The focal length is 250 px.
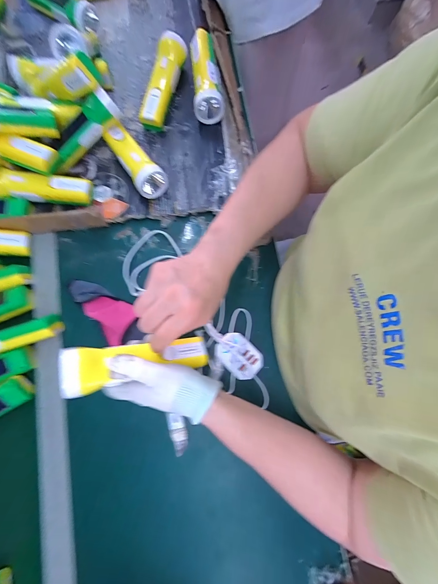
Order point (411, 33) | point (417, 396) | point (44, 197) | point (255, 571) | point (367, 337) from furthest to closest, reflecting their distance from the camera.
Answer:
point (411, 33), point (44, 197), point (255, 571), point (367, 337), point (417, 396)

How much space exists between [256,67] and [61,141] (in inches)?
50.97

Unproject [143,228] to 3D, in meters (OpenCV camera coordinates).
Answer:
(-0.140, -0.114, 0.460)

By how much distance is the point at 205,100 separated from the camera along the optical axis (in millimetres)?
467

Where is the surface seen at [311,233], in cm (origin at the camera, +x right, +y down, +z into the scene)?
(11.1, -7.0, 30.4)

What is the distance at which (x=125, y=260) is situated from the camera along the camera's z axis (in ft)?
1.460

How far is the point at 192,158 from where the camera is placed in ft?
1.596

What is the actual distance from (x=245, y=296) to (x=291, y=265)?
0.111 m

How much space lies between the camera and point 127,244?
0.454m

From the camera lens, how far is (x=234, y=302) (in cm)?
43.1

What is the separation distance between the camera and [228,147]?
491 mm

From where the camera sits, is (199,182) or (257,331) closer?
(257,331)

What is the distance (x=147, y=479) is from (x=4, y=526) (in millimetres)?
336

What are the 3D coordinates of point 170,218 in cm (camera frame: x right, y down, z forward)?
(-9.0, -13.4, 46.3)

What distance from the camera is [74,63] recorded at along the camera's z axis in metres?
0.379

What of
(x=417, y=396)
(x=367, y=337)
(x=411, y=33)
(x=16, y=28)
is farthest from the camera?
(x=411, y=33)

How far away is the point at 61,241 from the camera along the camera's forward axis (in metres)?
0.458

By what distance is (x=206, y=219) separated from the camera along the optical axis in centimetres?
46.4

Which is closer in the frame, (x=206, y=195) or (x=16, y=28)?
(x=206, y=195)

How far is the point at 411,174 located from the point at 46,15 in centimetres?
77.6

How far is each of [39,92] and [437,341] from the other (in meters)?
0.698

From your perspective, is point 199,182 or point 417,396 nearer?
point 417,396

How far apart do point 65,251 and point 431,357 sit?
0.525 m
